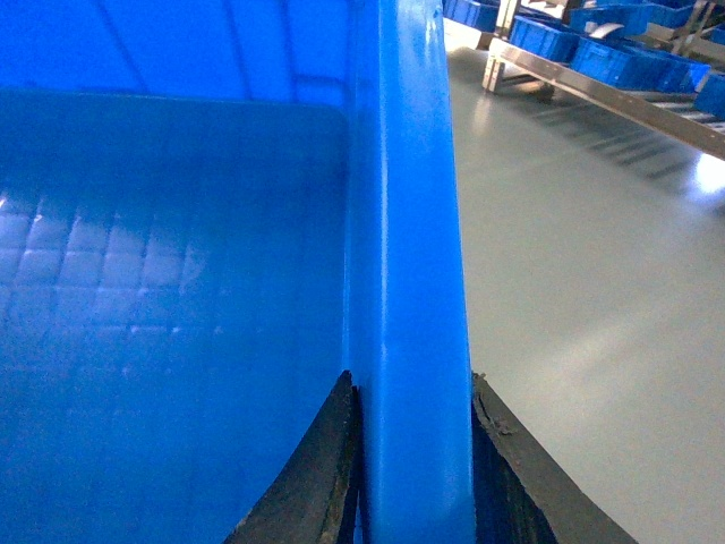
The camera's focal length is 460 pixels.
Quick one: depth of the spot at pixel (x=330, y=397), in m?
0.085 m

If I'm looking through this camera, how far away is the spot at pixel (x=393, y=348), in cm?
7.5 cm

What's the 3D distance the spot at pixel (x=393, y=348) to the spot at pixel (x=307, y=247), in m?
0.180 m

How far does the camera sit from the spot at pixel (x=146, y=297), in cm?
23.3 cm

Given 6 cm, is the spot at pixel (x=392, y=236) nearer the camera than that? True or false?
false

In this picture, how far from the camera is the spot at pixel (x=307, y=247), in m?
0.248 m

